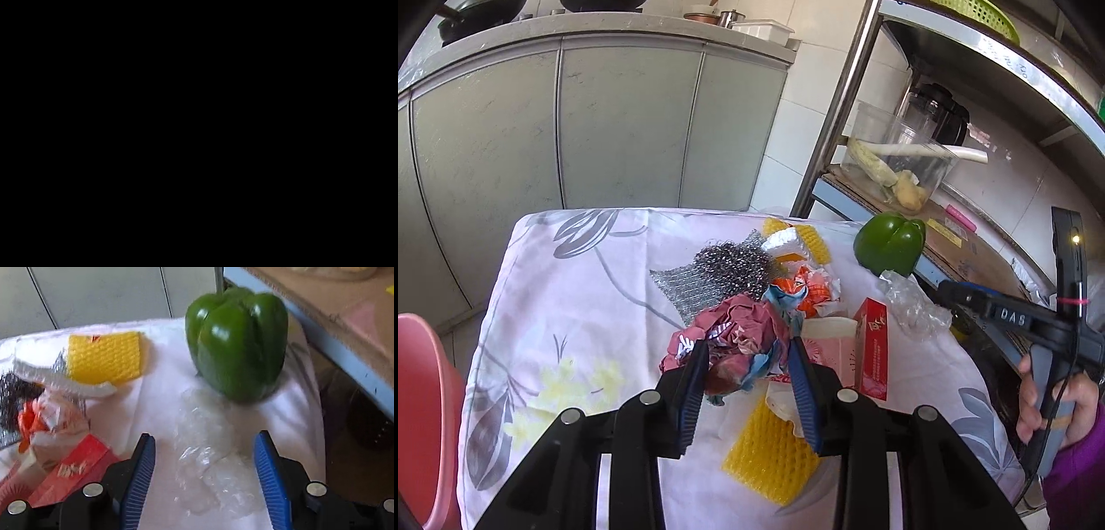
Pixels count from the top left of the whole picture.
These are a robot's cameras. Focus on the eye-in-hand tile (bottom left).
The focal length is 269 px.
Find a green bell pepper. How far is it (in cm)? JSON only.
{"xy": [238, 349], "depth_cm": 18.1}
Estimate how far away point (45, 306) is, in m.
0.720
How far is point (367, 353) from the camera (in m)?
0.209
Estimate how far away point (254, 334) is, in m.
0.179
